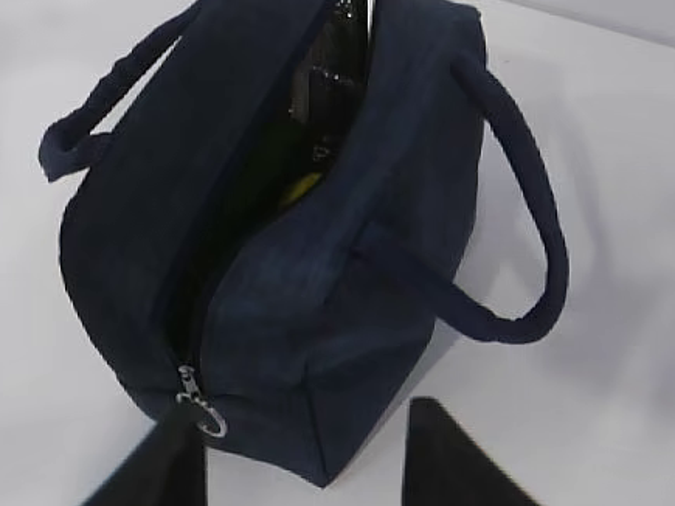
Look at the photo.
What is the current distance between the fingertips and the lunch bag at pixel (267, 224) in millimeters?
202
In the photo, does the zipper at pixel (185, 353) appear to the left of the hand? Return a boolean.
True
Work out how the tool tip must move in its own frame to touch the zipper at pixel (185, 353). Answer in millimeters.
left 46 / down 90 / forward 196
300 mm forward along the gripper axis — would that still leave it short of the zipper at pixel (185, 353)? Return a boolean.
False
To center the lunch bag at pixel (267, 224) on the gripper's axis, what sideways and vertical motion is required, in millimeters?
left 9 / down 31
